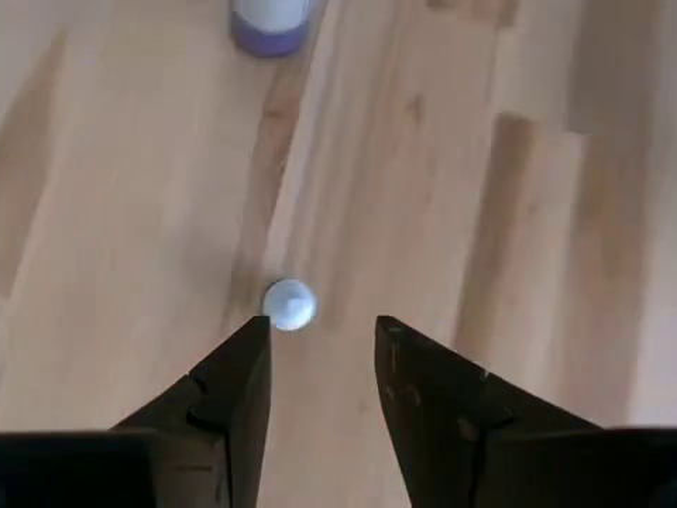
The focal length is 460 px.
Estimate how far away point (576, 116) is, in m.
0.212
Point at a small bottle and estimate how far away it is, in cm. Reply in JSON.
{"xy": [271, 23], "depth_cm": 17.1}
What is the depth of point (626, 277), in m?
0.208
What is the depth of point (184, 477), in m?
0.042
